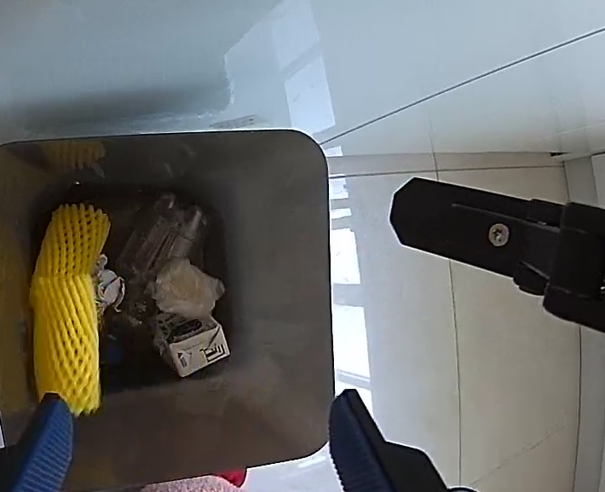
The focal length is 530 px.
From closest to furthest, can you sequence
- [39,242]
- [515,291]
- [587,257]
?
[587,257], [39,242], [515,291]

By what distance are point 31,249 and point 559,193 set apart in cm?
105.0

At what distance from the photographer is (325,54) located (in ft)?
0.942

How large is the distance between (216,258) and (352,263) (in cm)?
35.3

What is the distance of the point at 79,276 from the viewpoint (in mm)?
340

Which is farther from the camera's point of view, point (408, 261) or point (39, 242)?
point (408, 261)

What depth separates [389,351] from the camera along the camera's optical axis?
0.790 metres

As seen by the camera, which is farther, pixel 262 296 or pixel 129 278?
pixel 129 278

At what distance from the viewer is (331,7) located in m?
0.221

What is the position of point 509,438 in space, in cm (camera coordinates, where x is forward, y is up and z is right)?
(95.7, -37.7, 43.5)

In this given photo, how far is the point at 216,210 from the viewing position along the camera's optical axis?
432 millimetres

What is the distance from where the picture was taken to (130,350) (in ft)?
1.419

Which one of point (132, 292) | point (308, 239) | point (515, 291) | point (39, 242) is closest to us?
point (308, 239)

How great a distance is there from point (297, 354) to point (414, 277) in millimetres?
513

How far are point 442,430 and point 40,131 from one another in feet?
2.579

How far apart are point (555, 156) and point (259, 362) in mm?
930

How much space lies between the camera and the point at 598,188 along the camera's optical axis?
99.7cm

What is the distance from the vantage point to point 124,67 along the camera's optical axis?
0.249 metres

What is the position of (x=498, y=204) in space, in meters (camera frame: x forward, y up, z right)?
(0.113, 0.010, 0.045)

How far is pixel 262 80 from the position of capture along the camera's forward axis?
1.040 ft

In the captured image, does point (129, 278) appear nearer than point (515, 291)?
Yes

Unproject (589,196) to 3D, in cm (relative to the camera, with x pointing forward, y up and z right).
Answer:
(102.7, 11.1, 63.6)

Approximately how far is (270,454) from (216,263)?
0.185 metres
